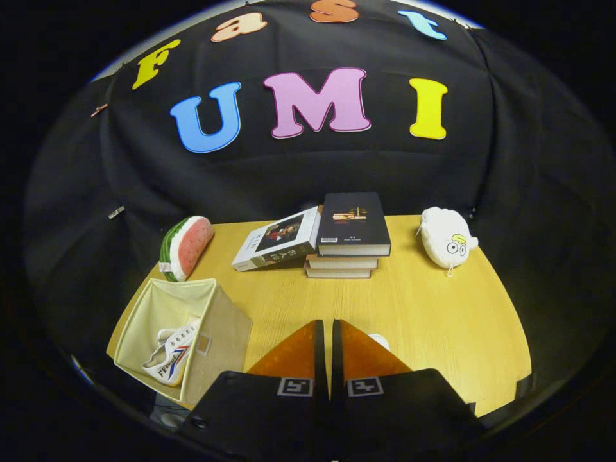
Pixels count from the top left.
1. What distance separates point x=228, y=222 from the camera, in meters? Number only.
0.906
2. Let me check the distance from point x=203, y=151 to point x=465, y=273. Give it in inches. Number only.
39.5
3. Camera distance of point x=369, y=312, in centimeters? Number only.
40.7
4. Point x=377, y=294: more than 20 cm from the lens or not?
yes
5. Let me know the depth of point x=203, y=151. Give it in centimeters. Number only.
70.6
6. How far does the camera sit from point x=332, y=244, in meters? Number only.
0.449
